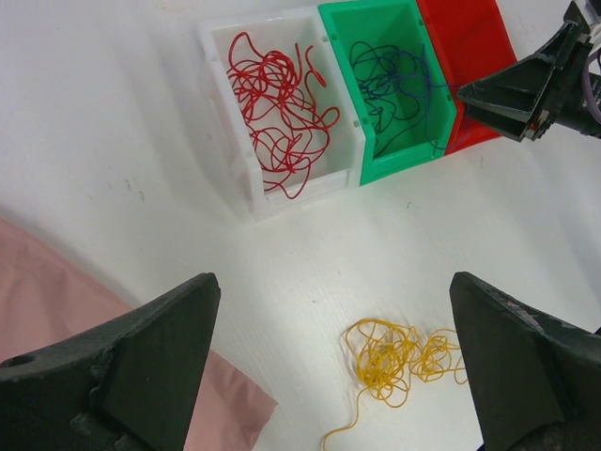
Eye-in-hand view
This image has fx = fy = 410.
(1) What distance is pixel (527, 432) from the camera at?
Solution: 84 mm
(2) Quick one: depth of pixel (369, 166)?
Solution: 425 mm
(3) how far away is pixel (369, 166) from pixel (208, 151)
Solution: 168 mm
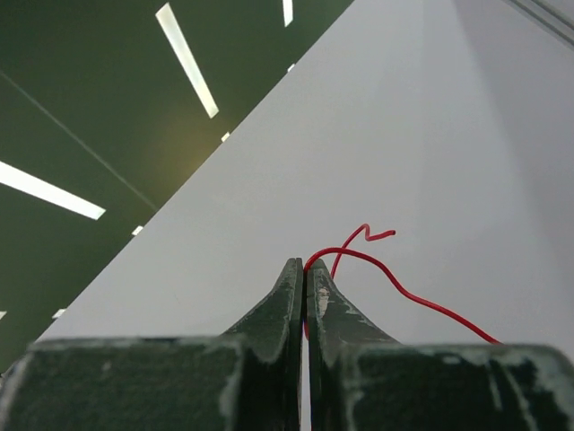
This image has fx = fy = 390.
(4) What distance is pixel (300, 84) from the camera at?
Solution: 778 mm
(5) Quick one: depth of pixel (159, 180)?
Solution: 2758 mm
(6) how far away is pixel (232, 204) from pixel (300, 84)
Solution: 276 mm
